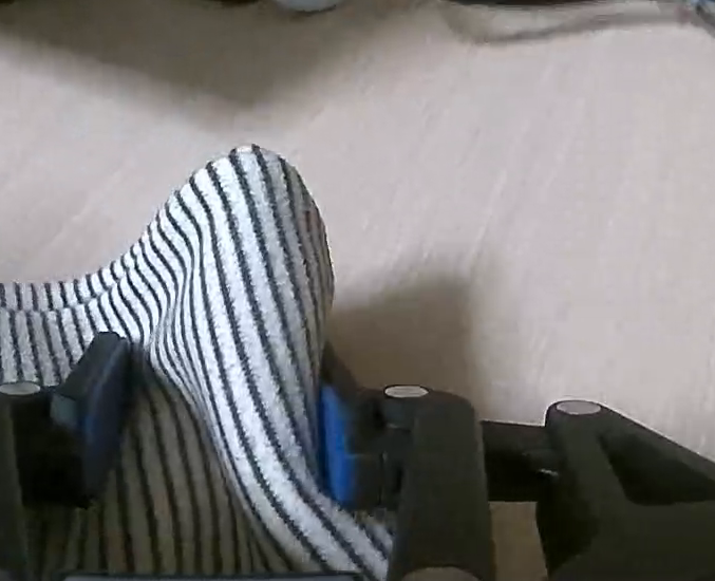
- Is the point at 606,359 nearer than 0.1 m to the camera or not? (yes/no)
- no
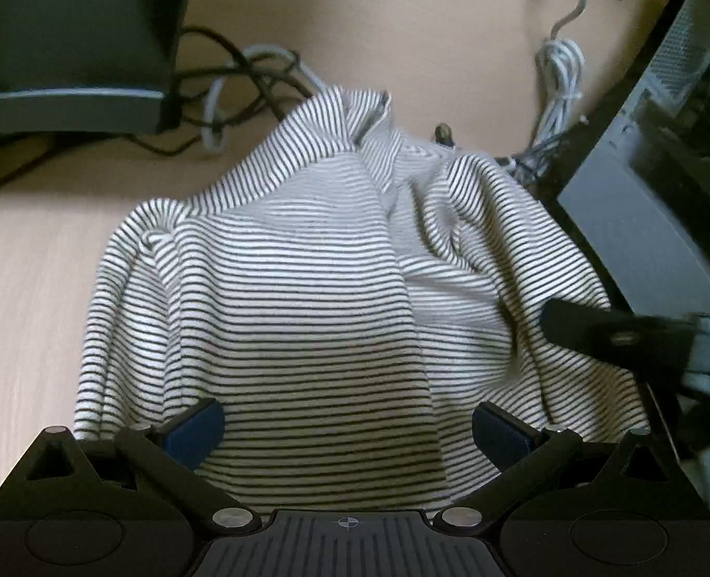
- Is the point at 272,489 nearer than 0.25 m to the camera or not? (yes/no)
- yes
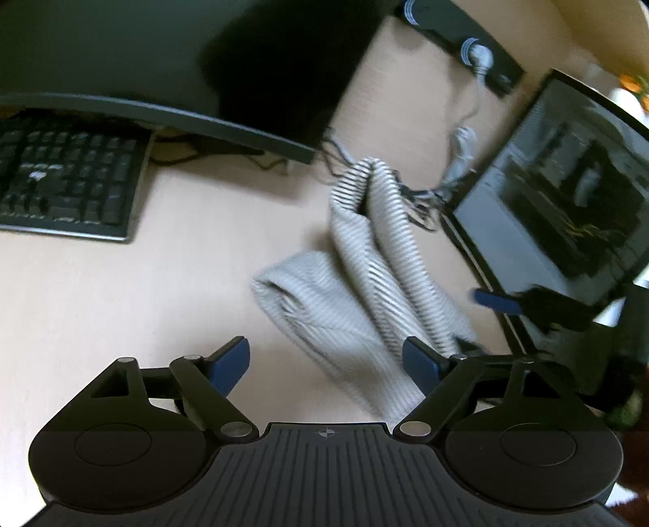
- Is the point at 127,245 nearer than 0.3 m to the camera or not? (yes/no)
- yes
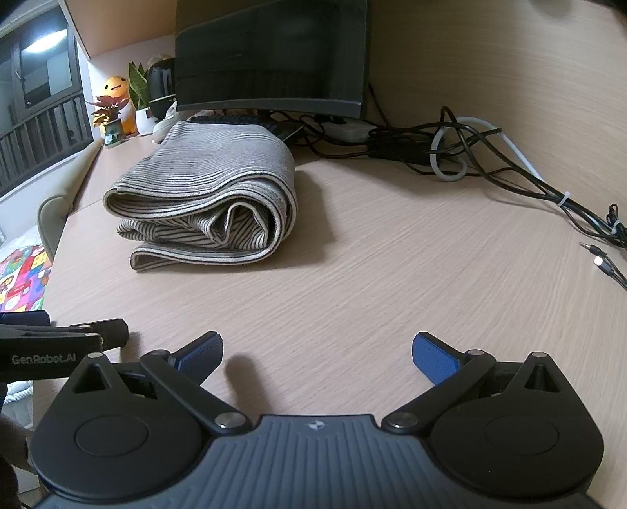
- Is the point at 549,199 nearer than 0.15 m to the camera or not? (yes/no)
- no
